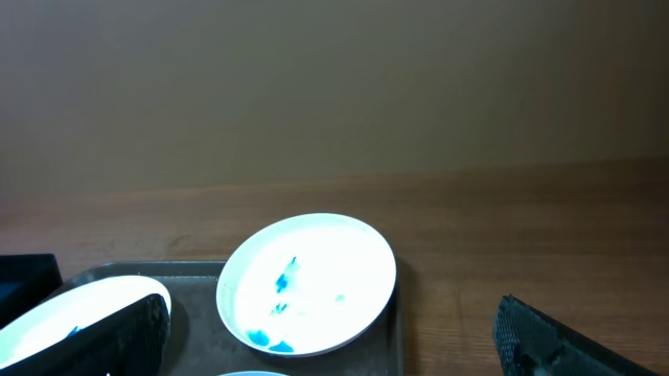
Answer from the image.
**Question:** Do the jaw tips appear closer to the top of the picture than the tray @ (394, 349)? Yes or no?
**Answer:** yes

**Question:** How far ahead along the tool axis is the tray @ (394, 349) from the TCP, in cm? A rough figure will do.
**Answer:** roughly 13cm

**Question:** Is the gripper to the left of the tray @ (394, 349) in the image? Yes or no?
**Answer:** yes

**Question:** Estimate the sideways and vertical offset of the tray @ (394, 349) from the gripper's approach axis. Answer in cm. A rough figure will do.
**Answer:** 5cm right, 17cm down

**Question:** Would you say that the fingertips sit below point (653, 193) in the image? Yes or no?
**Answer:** yes

